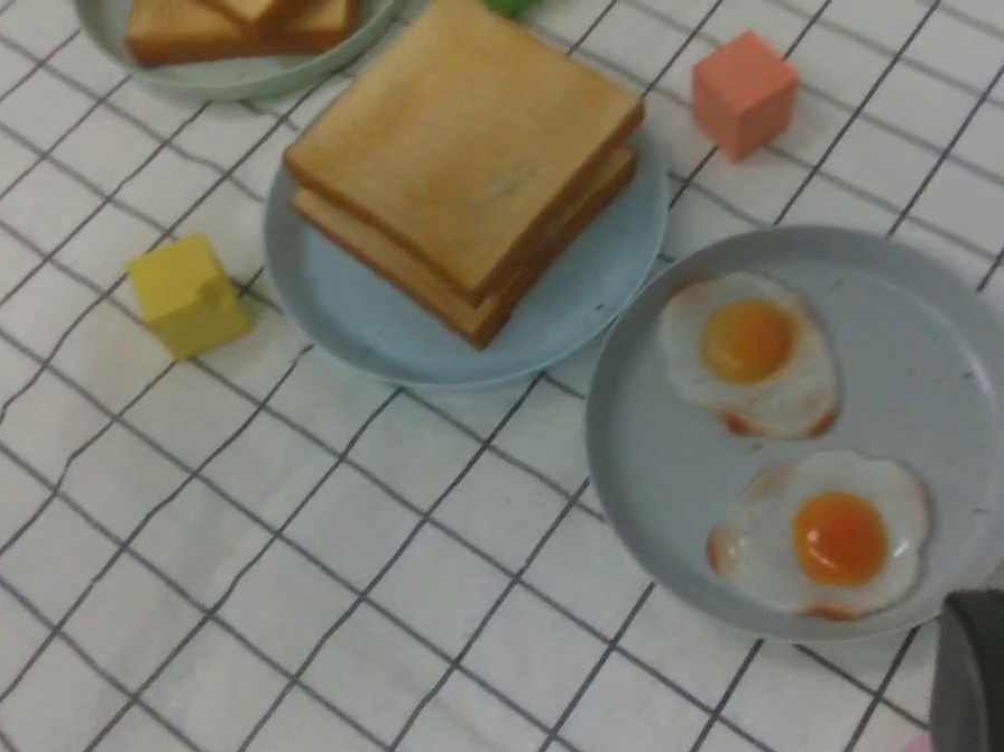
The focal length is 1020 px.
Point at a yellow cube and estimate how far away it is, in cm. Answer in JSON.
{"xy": [193, 315], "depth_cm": 44.3}
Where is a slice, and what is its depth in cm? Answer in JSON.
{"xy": [452, 147], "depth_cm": 44.7}
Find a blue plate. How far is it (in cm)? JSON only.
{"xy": [372, 328], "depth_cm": 46.6}
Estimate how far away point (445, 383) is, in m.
0.448
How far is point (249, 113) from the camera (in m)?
0.523
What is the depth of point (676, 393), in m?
0.442
